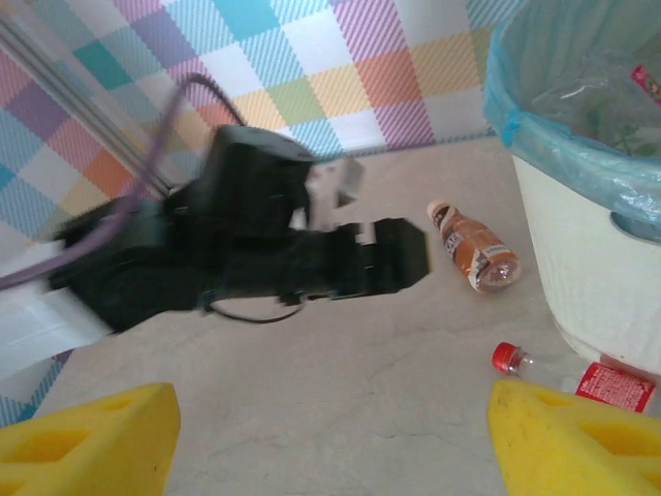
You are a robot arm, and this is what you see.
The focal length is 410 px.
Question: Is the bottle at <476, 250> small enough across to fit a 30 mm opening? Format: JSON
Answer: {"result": false}

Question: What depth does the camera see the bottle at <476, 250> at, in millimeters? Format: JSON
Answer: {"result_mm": 461}

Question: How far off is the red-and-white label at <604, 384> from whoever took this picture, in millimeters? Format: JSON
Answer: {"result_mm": 338}

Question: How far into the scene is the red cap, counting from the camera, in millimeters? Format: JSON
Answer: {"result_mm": 411}

